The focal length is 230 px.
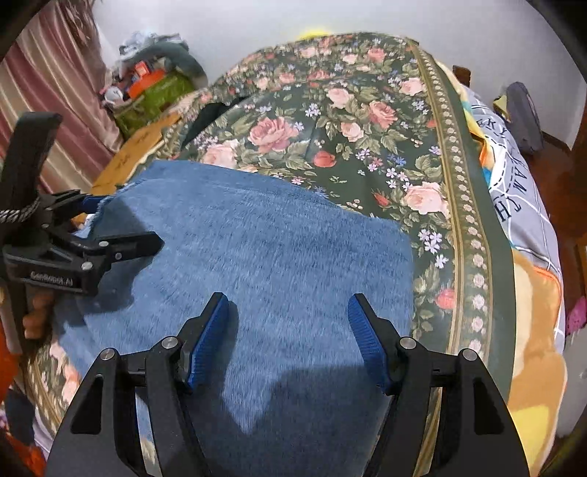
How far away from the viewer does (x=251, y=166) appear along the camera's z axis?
0.264m

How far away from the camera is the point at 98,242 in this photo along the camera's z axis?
0.362 ft

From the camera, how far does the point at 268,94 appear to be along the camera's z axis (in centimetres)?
30.6

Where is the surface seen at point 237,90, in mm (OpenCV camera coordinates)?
(-147, -448, 543)

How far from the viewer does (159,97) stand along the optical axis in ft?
3.665

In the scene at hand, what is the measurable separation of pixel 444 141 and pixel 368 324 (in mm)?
309

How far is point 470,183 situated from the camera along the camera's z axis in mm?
205

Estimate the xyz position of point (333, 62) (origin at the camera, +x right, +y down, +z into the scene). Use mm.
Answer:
(111, -437, 413)

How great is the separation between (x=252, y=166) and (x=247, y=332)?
0.697 ft

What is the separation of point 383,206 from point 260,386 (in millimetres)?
201

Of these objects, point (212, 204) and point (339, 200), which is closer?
point (212, 204)

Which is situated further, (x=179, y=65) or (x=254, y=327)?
(x=179, y=65)

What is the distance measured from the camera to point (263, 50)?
567 mm

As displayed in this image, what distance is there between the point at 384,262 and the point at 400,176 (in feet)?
0.549

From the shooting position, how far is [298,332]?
0.108 metres

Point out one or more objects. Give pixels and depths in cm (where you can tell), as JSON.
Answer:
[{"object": "pants", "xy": [257, 250], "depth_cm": 14.0}, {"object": "printed sheet", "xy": [514, 191]}, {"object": "green bag", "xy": [154, 95], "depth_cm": 108.3}]

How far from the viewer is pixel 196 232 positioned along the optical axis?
15.3 cm
